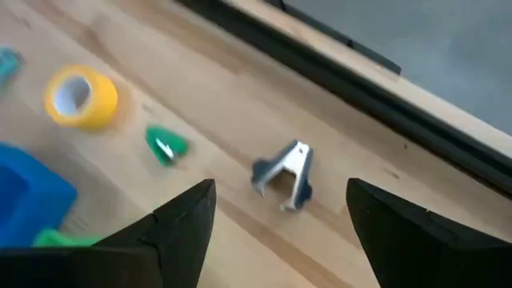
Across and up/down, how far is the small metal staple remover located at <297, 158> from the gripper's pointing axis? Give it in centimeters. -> 2.0 cm right; 2.9 cm down
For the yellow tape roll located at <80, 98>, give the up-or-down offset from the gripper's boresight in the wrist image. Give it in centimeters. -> 1.0 cm up
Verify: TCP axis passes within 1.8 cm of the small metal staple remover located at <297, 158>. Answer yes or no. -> no
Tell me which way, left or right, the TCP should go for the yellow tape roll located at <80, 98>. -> left
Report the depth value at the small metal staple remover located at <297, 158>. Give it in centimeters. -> about 21.1 cm
